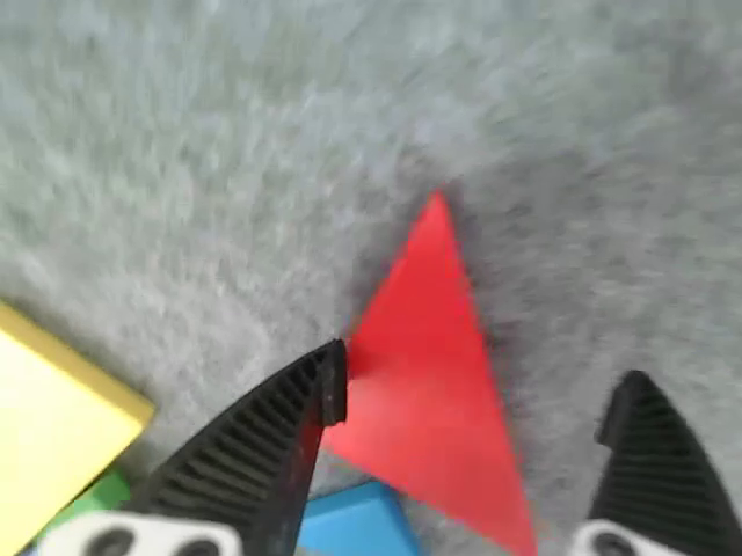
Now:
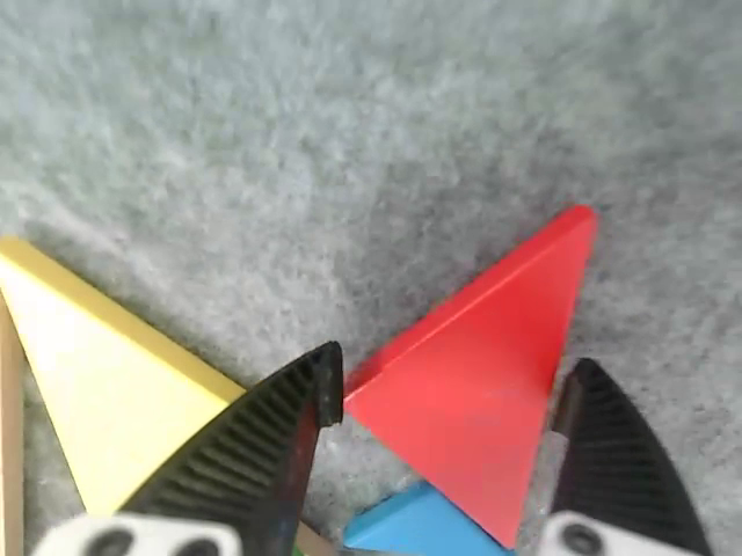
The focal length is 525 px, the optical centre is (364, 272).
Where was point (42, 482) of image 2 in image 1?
out of view
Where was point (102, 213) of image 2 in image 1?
out of view
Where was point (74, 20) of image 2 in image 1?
out of view
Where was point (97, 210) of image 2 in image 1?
out of view
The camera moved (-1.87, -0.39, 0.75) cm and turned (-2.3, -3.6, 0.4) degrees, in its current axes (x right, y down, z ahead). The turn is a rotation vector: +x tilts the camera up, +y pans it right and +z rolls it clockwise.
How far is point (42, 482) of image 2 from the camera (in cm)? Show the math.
In image 1: out of view, so can't triangulate
Depth ≈ 15.2 cm
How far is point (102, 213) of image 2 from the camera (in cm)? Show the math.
In image 1: out of view, so can't triangulate
Depth ≈ 11.1 cm
